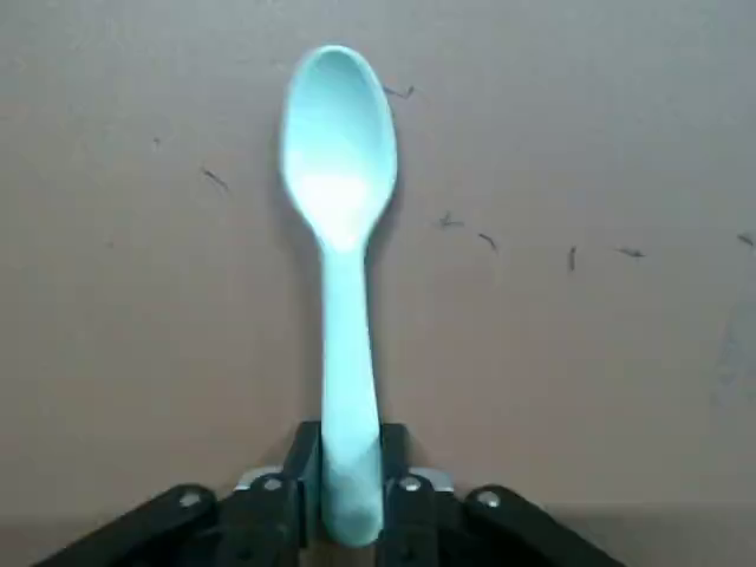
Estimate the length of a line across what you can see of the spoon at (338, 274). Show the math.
Real size ≈ 14.2 cm
Edges: (338, 46), (338, 541)
Apparent size = 541 - 46 = 495 px
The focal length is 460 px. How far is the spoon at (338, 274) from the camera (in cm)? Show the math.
Depth = focal length * real size / apparent size = 460 * 14.2 / 495 = 13.2 cm
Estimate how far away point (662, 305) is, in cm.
14.7
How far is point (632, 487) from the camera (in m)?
0.155
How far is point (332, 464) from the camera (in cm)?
13.2
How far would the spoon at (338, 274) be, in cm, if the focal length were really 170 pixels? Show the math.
Depth = focal length * real size / apparent size = 170 * 14.2 / 495 = 4.9 cm
